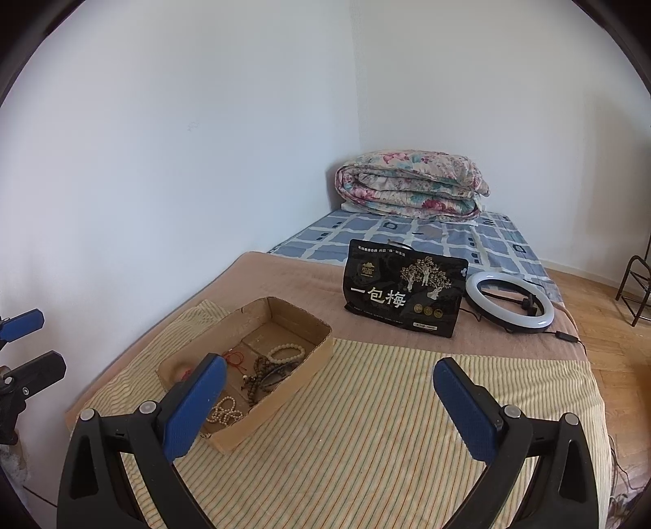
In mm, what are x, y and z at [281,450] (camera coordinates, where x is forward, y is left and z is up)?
(270, 59, -218)

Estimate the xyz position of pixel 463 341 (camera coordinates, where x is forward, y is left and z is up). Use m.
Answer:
(0.419, -0.260, -0.112)

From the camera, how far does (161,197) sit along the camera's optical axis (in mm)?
465

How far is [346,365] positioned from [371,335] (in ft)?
0.285

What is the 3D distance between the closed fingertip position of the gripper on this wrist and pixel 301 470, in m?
0.228

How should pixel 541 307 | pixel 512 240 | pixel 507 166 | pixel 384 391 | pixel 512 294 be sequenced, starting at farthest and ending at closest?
1. pixel 507 166
2. pixel 512 240
3. pixel 512 294
4. pixel 541 307
5. pixel 384 391

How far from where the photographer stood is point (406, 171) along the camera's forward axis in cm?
101.0

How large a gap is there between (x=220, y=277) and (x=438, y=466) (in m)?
0.674

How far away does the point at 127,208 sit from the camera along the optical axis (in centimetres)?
39.0

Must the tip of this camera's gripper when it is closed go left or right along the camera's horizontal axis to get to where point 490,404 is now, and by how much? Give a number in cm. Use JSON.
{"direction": "right", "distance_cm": 5.6}

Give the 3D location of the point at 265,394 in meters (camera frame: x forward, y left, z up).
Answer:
(0.341, 0.093, -0.168)

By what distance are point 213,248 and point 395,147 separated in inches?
51.56

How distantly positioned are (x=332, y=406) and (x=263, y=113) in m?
0.854

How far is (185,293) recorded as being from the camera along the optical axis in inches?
23.22

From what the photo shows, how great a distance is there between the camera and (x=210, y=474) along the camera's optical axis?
0.752 feet

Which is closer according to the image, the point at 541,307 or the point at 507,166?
the point at 541,307

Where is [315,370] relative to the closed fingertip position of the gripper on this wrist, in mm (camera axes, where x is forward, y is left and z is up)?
(247, 20, -100)

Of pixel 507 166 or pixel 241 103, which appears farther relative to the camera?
pixel 507 166

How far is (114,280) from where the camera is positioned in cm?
39.2

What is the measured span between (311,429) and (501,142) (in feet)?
5.580

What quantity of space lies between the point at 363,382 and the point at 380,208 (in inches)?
38.20

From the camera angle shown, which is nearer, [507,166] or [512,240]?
[512,240]

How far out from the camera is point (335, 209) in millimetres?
1331

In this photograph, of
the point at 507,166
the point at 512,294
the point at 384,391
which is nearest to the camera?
the point at 384,391

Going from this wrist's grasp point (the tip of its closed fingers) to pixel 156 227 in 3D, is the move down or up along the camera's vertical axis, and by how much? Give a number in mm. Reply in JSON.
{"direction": "up", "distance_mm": 164}

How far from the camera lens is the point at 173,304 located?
55.5 cm

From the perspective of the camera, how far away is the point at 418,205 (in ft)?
3.559
